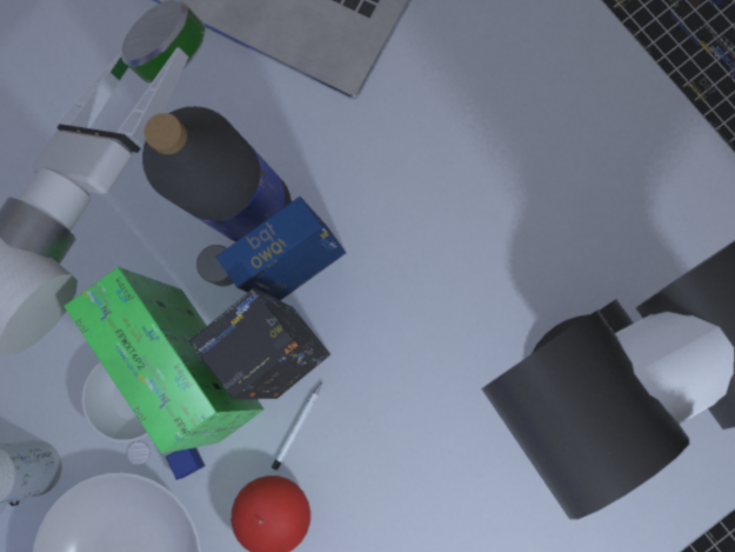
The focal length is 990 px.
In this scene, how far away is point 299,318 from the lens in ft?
3.409

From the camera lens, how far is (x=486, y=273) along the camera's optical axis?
1.051 meters

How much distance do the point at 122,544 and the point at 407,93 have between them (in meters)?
0.573

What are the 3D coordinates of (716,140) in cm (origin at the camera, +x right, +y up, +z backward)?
(37.3, 14.4, -104.0)

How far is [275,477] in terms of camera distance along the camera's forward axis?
100.6 cm

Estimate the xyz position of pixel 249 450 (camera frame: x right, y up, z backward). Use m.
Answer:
(-0.125, -0.185, -1.058)

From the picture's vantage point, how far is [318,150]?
108.9 centimetres

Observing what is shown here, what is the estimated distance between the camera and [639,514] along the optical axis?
1.004 meters

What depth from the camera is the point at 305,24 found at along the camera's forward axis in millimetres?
1096

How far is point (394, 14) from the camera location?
1.086 meters

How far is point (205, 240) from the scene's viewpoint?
3.580ft

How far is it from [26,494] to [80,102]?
402 millimetres

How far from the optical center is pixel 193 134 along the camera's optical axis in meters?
0.810

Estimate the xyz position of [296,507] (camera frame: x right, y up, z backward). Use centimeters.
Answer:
(-7.0, -23.0, -98.4)
